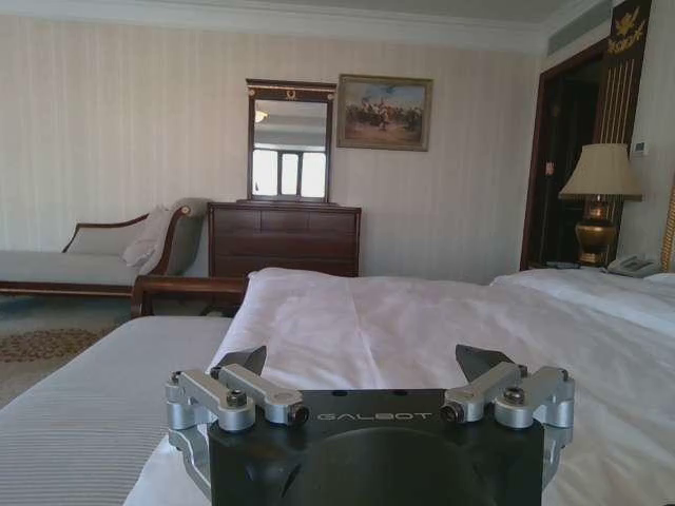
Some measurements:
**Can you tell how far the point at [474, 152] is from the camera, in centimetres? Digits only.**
363

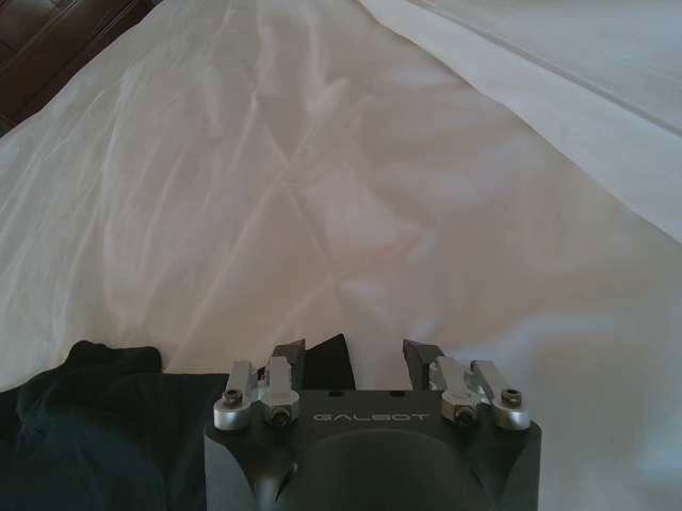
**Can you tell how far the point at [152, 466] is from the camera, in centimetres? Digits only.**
24

